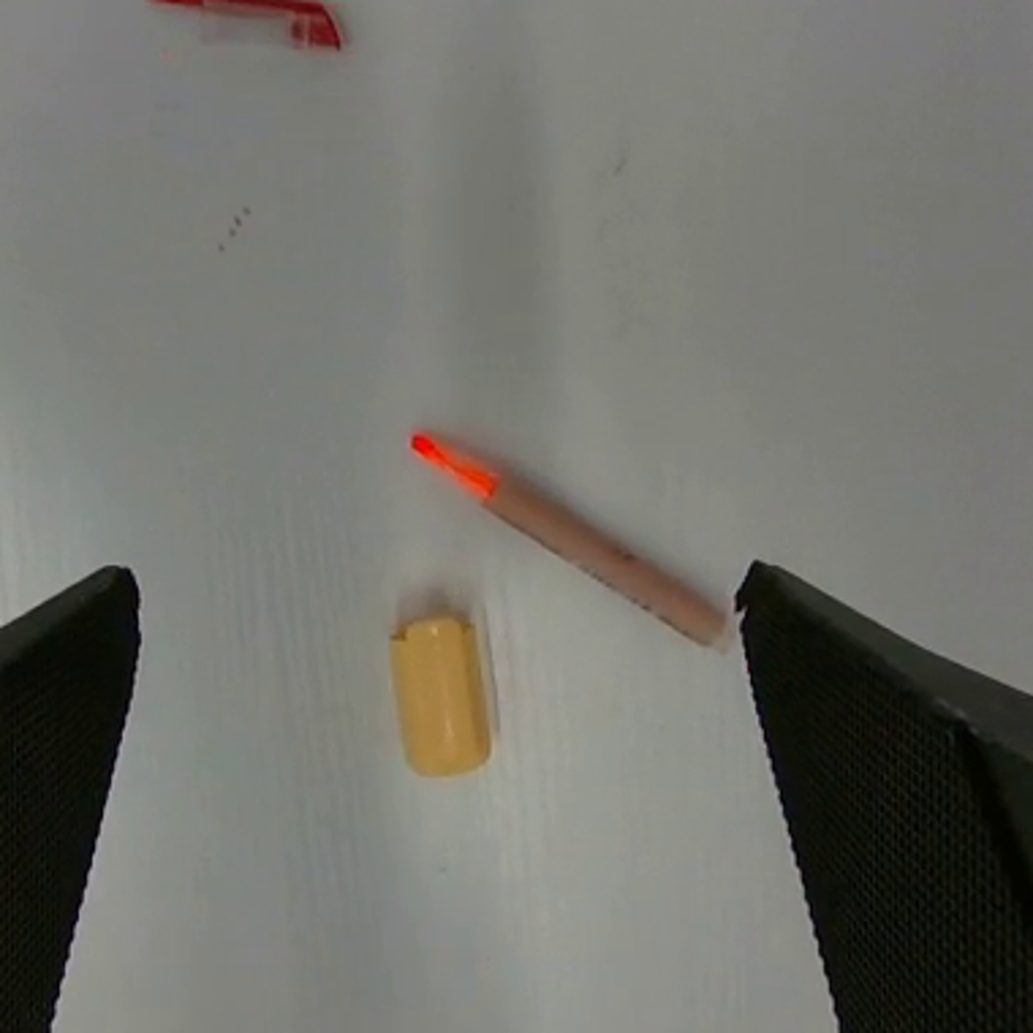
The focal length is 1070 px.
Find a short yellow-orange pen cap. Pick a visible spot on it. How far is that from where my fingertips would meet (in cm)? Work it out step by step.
Where the fingertips would meet: pixel (435, 594), depth ~ 14.9 cm
Short yellow-orange pen cap: pixel (441, 694), depth ~ 28.2 cm
Ahead = object depth - fingertip depth = 28.2 - 14.9 = 13.3 cm
Right of the fingertips ~ 0.0 cm
Down from the fingertips ~ 4.5 cm
Total distance = sqrt(ahead**2 + right**2 + down**2) = sqrt(13.3**2 + 0.0**2 + 4.5**2) = 14.0 cm
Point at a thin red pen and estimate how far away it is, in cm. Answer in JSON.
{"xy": [246, 14], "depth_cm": 28.1}
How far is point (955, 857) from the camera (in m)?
0.088
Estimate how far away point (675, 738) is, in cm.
30.7
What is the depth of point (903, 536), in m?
0.309
